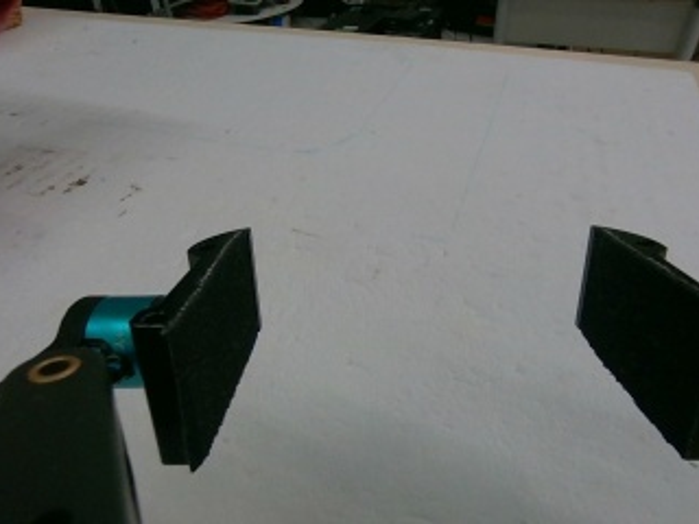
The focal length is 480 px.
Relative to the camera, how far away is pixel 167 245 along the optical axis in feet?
0.669

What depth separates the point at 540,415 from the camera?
0.439ft

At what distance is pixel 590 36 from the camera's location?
1521mm

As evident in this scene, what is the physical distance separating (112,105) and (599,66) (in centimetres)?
34.7

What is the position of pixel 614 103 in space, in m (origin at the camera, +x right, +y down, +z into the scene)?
(0.168, -0.100, 0.291)

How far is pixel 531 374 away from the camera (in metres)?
0.145

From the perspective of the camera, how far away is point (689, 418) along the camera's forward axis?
71mm

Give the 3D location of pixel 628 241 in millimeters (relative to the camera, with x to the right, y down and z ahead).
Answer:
(53, -4, 88)

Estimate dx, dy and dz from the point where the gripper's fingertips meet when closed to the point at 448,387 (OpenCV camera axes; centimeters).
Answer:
(1.6, 3.2, 3.1)

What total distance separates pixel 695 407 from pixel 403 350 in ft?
0.303

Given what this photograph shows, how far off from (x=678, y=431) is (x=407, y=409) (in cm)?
7.6

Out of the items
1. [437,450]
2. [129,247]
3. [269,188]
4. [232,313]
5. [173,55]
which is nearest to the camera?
[232,313]

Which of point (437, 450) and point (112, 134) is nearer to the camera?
point (437, 450)

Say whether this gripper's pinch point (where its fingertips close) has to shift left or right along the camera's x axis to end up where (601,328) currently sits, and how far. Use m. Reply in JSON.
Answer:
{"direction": "right", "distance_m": 0.037}

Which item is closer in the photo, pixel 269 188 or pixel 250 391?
pixel 250 391

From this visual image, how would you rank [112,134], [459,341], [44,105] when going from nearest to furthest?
1. [459,341]
2. [112,134]
3. [44,105]

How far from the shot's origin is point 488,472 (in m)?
0.123

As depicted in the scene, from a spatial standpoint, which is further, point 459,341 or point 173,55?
point 173,55

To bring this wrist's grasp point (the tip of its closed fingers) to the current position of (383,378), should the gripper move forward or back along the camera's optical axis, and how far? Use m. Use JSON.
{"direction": "forward", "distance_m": 0.035}

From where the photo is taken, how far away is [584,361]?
0.482ft

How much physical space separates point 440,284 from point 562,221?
2.70 inches

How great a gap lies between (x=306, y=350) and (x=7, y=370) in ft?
0.319

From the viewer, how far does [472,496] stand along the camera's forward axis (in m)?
0.119

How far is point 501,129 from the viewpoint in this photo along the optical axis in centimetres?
27.0

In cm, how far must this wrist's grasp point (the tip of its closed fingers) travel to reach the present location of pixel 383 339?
5.1

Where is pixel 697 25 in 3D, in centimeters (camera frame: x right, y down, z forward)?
(103.7, -70.6, 135.4)

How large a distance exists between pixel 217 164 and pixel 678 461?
23.1 centimetres
